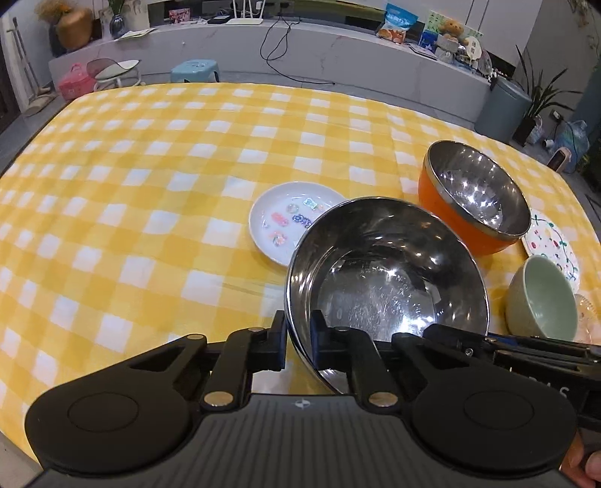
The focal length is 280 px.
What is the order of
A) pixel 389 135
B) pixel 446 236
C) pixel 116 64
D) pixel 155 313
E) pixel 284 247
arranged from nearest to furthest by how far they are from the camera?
pixel 446 236 < pixel 155 313 < pixel 284 247 < pixel 389 135 < pixel 116 64

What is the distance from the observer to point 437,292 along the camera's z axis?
0.553ft

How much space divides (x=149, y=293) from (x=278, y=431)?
0.644 feet

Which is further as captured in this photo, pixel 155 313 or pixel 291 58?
pixel 291 58

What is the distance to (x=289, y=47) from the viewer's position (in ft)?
4.008

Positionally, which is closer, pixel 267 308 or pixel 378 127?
pixel 267 308

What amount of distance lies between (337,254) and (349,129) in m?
0.264

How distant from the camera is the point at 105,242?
22.7 centimetres

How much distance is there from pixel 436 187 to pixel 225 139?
25.1 centimetres

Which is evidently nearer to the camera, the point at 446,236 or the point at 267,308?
the point at 446,236

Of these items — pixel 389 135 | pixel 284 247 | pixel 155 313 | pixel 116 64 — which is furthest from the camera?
pixel 116 64

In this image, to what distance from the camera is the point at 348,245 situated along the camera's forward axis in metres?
0.177

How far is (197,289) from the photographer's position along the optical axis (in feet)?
0.703

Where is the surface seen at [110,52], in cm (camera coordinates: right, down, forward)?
(-123.3, -128.5, 115.4)

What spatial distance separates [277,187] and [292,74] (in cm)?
142.5

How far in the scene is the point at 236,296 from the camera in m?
0.215

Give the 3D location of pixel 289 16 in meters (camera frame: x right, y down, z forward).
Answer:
(-0.070, -1.386, 1.232)

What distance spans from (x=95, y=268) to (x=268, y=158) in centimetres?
22.1

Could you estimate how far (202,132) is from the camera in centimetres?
33.2

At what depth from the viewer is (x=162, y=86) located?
16.29 inches

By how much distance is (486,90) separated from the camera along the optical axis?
1.188 meters

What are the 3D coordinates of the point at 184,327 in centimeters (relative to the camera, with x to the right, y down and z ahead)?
(-8.8, 5.8, 19.6)

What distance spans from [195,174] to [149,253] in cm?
10.7
